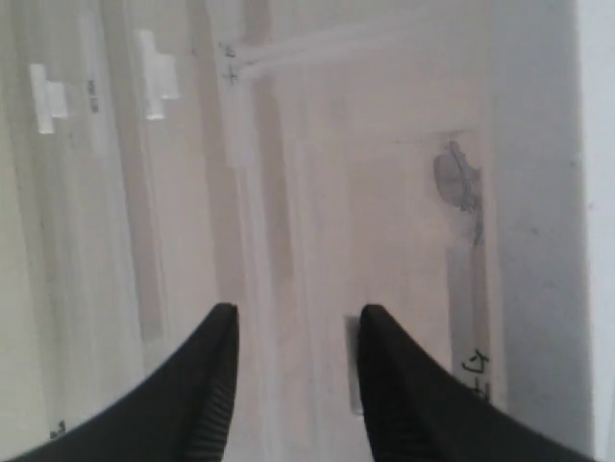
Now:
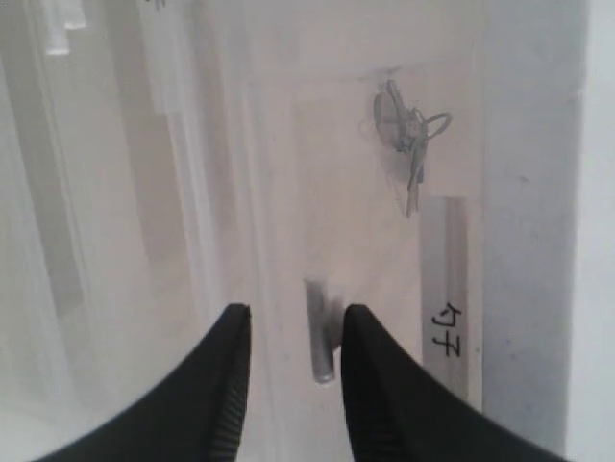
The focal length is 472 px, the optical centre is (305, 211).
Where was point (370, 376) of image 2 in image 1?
on the gripper
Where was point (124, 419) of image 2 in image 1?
on the gripper
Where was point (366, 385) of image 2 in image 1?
on the gripper
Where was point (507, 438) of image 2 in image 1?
on the gripper
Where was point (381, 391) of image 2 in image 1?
on the gripper
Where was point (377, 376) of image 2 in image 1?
on the gripper
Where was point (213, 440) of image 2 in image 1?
on the gripper
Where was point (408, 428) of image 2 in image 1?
on the gripper
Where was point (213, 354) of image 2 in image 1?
on the gripper
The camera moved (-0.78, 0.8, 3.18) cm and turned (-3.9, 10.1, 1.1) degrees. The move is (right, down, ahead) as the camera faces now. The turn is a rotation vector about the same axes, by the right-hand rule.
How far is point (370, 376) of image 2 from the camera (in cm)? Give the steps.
Same point in image 1: it moves with the camera, so can't triangulate
Estimated depth ≈ 8.9 cm
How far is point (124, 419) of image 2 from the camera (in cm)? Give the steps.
Same point in image 1: it moves with the camera, so can't triangulate
Estimated depth ≈ 6.9 cm
